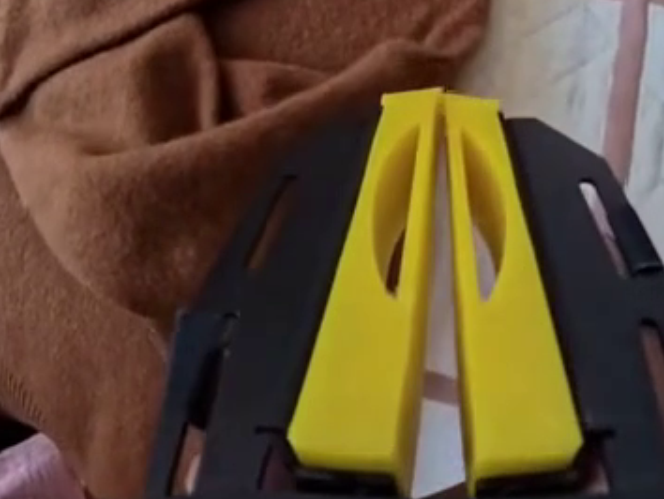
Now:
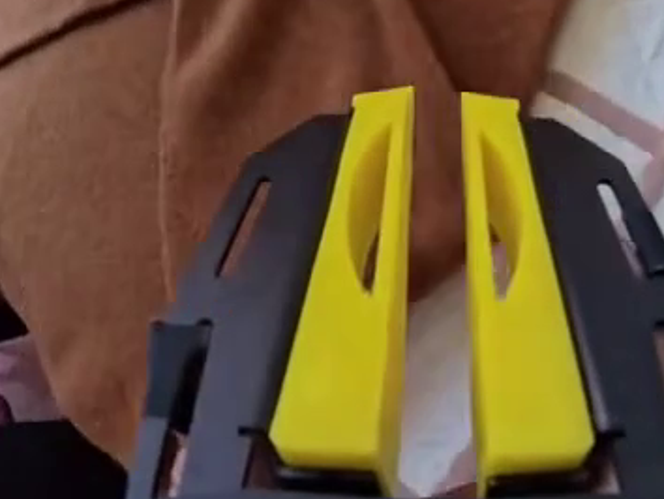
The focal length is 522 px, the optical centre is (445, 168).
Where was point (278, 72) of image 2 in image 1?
[247, 34]
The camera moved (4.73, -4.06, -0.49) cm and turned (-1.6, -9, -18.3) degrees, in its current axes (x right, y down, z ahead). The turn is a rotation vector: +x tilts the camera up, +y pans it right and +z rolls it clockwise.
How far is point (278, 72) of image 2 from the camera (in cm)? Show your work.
In image 1: (247, 34)
Lens distortion: too large to triangulate
Estimated depth ≈ 23.1 cm
